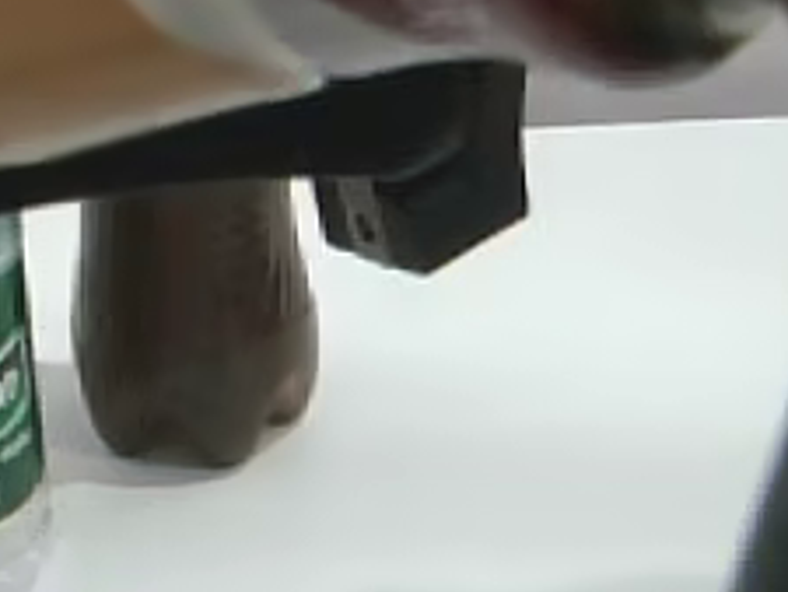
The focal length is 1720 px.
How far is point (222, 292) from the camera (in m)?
0.398
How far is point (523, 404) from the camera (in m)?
0.437
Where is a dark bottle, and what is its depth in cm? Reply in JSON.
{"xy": [194, 310], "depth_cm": 39.8}
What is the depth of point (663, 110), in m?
0.625
